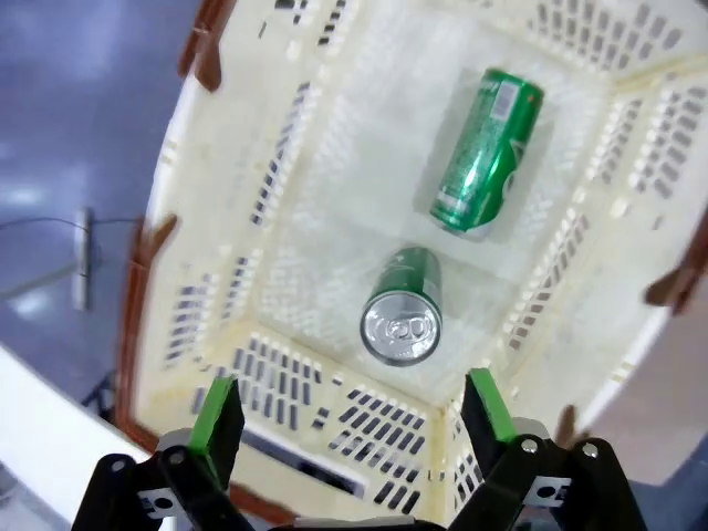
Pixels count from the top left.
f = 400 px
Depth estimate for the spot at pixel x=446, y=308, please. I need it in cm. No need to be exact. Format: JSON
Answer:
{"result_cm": 37}
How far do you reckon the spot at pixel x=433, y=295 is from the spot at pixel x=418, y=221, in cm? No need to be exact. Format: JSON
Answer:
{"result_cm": 12}
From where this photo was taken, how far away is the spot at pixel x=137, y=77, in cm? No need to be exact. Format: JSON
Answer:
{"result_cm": 124}
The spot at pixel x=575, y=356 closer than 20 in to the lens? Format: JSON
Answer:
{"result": true}
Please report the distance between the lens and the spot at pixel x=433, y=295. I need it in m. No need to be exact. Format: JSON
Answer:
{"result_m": 0.25}
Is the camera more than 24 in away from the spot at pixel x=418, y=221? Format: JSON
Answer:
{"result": false}
